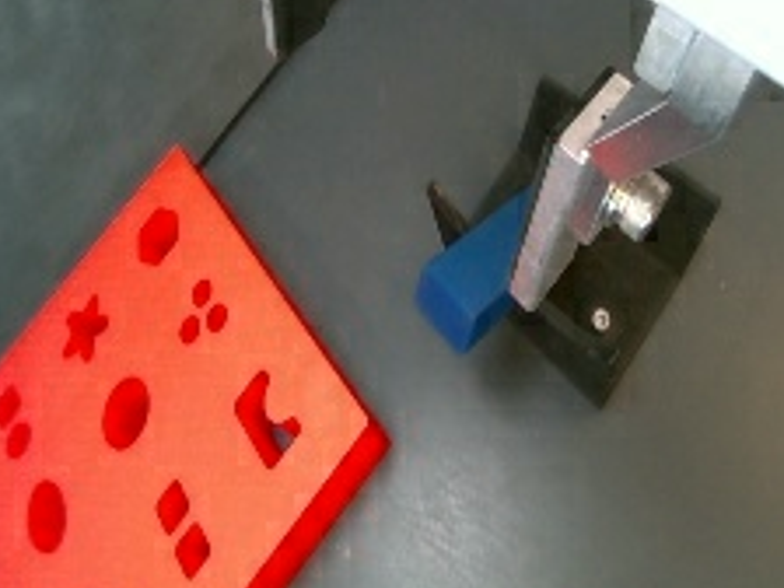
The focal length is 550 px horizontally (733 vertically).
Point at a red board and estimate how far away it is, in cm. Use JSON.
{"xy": [169, 442], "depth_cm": 33.8}
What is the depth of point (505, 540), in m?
0.311
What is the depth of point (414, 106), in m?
0.427
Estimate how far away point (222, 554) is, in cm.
30.5
